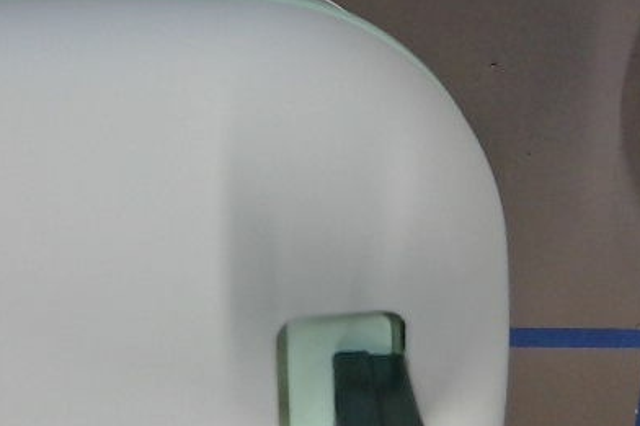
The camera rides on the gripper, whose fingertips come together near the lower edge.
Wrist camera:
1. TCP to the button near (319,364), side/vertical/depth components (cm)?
left 1.1 centimeters / up 0.4 centimeters / forward 1.1 centimeters
